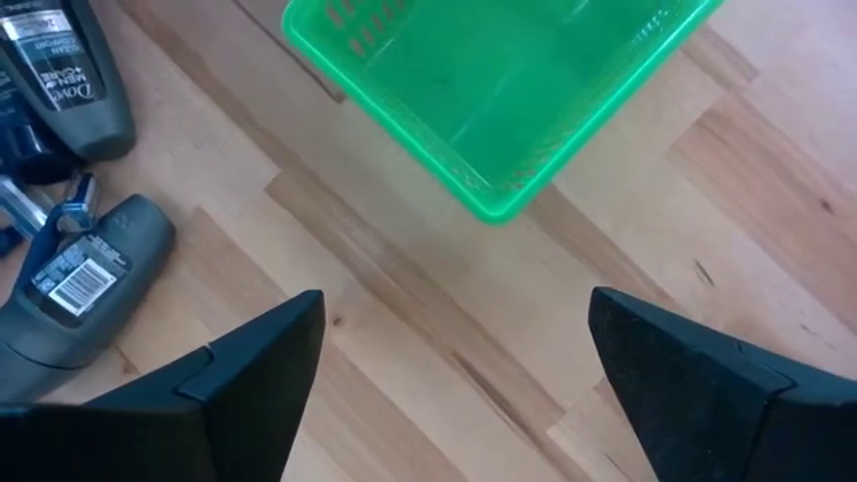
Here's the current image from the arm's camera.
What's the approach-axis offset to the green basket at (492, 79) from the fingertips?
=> roughly 0.123 m
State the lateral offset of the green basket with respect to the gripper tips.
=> 0.020 m to the right
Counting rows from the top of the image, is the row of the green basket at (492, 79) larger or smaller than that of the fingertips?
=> smaller
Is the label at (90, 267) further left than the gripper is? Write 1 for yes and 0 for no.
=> 1
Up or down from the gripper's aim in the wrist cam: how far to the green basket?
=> 0.055 m up
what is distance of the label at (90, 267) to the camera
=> roughly 0.199 m
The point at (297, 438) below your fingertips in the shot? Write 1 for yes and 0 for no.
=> 1
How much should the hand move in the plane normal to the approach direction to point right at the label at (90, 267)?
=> 0.167 m to the left, 0.026 m down
